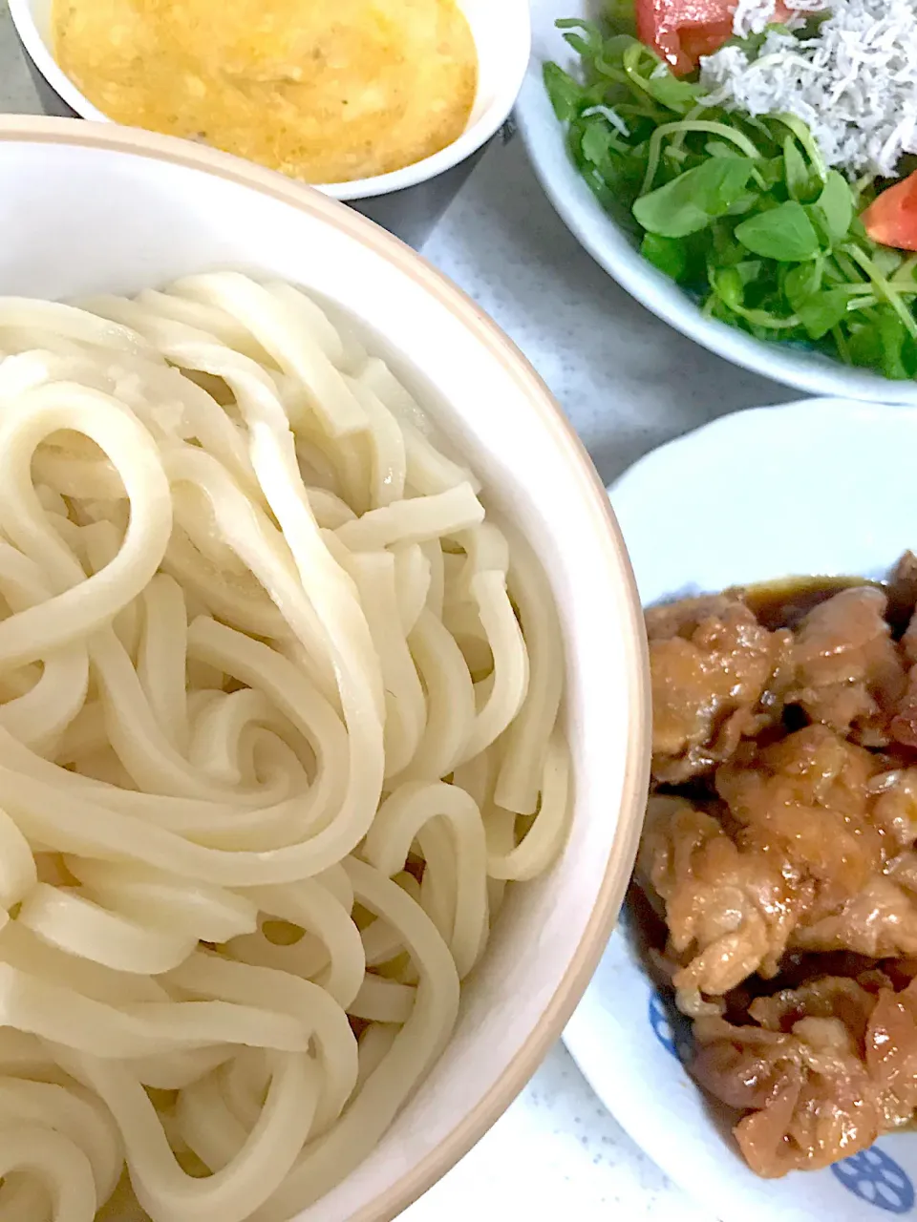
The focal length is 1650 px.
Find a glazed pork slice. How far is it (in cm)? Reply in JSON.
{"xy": [710, 684], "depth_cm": 33.5}
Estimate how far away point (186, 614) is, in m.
0.262
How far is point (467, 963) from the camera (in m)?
0.261
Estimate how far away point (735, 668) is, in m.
0.336
